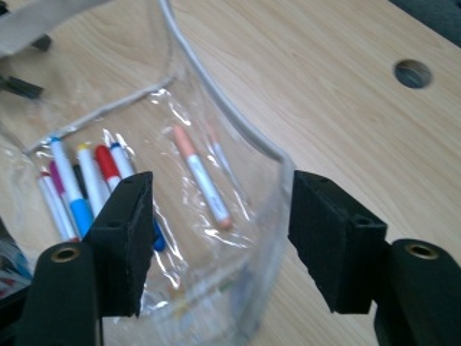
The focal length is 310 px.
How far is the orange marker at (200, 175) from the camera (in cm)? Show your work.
Actual size ≈ 13.4 cm
Edges: (175, 125), (227, 227)
Size in the image = √((227 − 175)² + (227 − 125)²) = 114 px
Depth = focal length × actual size / size in the image = 310 × 13.4 / 114 = 36.4 cm
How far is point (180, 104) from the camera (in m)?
0.396
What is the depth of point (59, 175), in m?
0.336
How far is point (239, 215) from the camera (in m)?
0.340
